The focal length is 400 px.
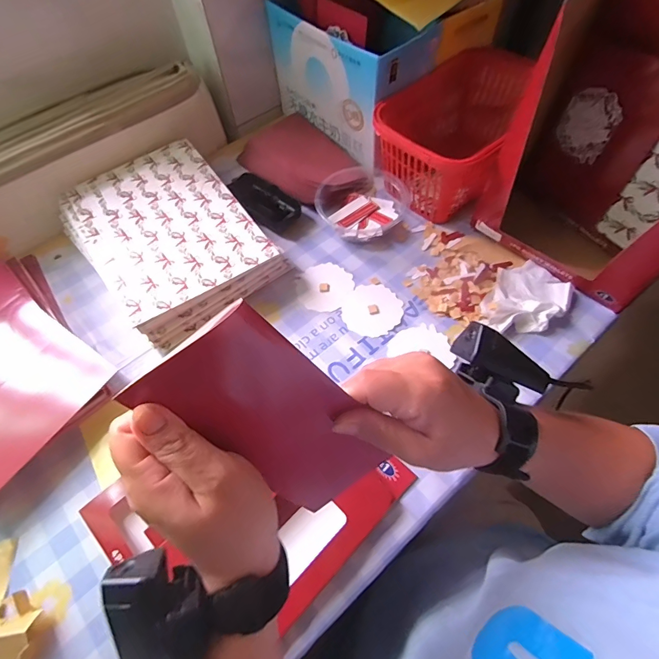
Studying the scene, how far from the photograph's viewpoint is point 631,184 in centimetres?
42.8

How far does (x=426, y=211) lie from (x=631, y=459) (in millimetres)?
352

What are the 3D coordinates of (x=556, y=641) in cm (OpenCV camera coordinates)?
(12.9, 17.7, 22.7)

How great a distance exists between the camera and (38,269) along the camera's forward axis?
526 mm

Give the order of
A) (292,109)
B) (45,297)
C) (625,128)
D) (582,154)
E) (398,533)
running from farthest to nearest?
(292,109) > (45,297) > (582,154) > (625,128) > (398,533)

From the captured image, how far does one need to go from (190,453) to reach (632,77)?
1.635 feet

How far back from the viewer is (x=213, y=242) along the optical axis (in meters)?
0.467

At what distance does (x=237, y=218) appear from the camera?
19.10 inches

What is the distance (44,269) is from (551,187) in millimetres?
657

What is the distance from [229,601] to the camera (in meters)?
0.214

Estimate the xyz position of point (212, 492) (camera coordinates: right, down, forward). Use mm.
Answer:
(-59, 83, 203)

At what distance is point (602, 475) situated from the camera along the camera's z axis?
310mm

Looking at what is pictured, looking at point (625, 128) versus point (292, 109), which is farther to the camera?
point (292, 109)

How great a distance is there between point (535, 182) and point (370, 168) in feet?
0.715

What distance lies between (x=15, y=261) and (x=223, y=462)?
1.593ft

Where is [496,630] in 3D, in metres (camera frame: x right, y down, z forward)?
(0.106, 0.191, 0.255)

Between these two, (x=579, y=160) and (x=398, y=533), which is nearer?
(x=398, y=533)

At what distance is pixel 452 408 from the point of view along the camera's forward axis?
0.240 meters

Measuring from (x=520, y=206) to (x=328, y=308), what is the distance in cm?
29.4

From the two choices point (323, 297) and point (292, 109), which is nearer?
point (323, 297)

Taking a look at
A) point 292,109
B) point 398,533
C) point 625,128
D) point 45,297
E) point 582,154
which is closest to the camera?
point 398,533

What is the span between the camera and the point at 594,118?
1.392ft

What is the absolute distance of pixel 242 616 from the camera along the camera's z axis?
21.2cm
